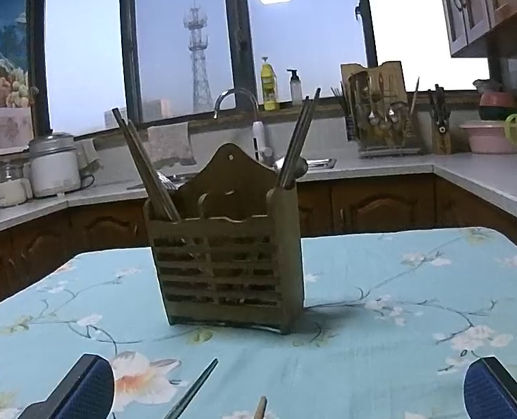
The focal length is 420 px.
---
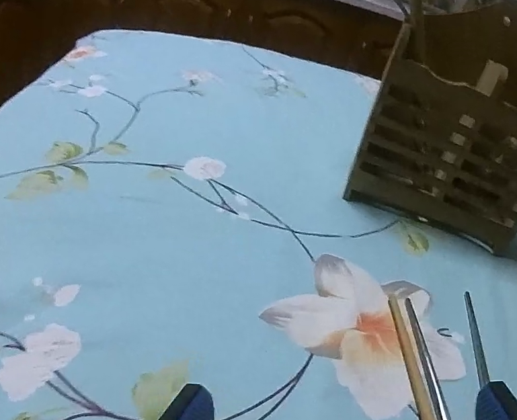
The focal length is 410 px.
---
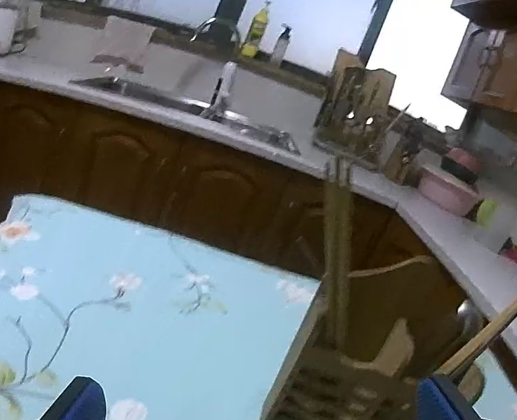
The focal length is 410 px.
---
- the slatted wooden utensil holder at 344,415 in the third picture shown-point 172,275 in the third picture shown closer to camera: the slatted wooden utensil holder at 344,415 in the third picture shown
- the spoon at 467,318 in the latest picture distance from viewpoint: 32 centimeters
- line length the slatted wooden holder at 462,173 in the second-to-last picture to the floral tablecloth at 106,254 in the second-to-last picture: 24 centimeters
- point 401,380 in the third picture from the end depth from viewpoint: 28 centimeters
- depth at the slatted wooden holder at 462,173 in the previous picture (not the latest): 27 centimeters
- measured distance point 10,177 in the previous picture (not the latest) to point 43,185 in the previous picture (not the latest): 3 centimeters
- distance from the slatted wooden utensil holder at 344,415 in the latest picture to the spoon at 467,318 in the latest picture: 14 centimeters
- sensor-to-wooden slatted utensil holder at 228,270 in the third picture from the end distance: 41 centimeters
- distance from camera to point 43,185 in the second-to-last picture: 26 centimeters
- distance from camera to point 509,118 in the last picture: 140 centimeters
